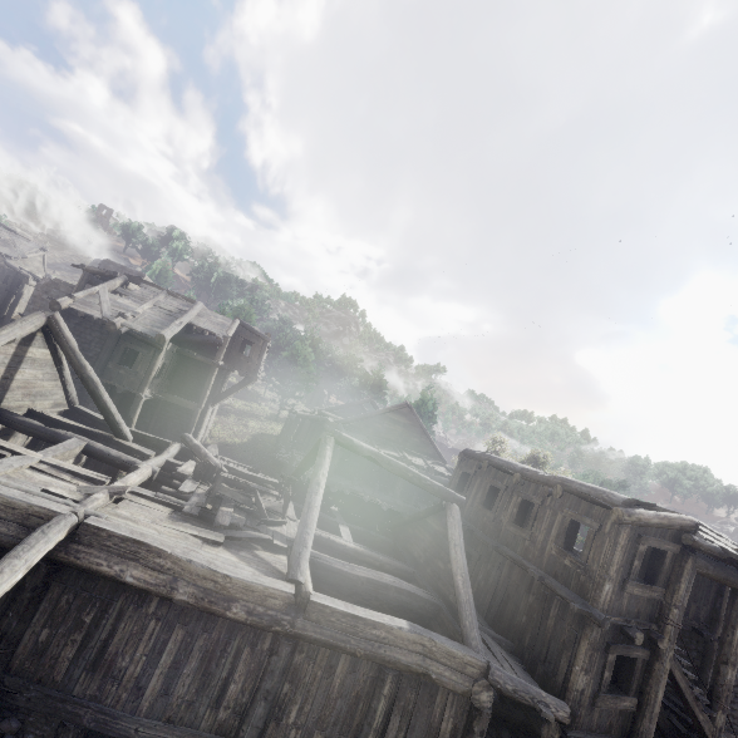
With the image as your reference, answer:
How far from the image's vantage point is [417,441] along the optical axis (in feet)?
93.8

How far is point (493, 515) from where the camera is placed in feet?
49.7

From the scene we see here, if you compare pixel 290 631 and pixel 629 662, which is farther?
pixel 629 662

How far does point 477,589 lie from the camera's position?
14212 millimetres

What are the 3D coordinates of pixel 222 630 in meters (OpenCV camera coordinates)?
(-2.92, 5.25, 7.75)

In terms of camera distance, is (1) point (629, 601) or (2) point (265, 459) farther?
(2) point (265, 459)

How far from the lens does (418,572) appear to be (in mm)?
13083

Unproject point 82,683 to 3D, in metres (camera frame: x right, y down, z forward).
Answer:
(-5.31, 5.84, 7.07)

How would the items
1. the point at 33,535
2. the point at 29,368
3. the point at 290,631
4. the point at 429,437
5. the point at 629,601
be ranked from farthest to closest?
the point at 429,437
the point at 29,368
the point at 629,601
the point at 290,631
the point at 33,535

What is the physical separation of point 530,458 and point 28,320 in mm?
30002

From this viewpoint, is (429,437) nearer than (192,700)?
No

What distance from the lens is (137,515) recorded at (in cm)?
875

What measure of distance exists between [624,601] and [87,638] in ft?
40.5

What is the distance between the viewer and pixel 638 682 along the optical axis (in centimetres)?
1039

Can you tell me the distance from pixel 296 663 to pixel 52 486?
6.53 metres

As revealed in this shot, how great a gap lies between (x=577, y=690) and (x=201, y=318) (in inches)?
925

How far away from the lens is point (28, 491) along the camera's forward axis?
24.8ft

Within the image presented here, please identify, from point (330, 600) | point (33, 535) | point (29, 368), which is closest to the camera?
point (33, 535)

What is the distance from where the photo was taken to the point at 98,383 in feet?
41.7

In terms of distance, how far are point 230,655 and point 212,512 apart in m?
3.44

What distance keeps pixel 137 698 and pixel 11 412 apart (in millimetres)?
8855

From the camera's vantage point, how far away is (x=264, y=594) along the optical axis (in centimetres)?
797

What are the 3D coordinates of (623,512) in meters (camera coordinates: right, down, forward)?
(6.56, 3.75, 10.49)
